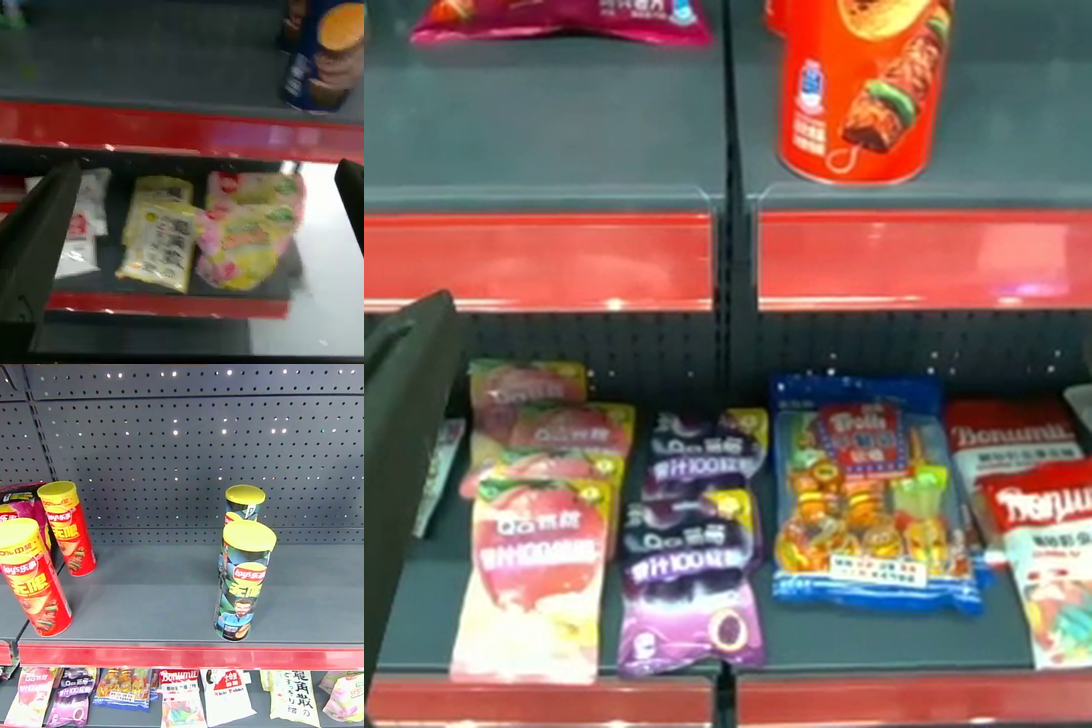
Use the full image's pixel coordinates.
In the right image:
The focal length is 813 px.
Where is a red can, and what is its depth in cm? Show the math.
Pixel: (863, 38)
Edges: (785, 33), (946, 45)
Apparent size = √((946 - 785)² + (45 - 33)²) = 161 px
Actual size ≈ 6.2 cm
Distance = focal length · actual size / apparent size = 813 · 6.2 / 161 = 31.3 cm
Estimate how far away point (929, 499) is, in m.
0.684
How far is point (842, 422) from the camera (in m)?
0.736
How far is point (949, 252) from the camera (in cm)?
32.5
